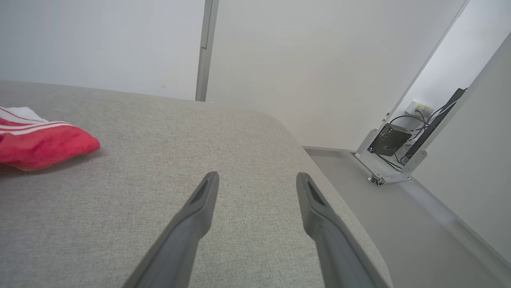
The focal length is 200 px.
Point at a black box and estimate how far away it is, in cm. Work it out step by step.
Position in the image: (394, 135)
Endpoints: (381, 154), (400, 127)
Apparent size = √((400 - 381)² + (154 - 127)²) = 33 px
Actual size ≈ 20.2 cm
Distance = focal length · actual size / apparent size = 200 · 20.2 / 33 = 122.4 cm
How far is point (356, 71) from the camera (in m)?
0.768
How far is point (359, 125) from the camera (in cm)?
96.2
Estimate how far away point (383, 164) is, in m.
1.191
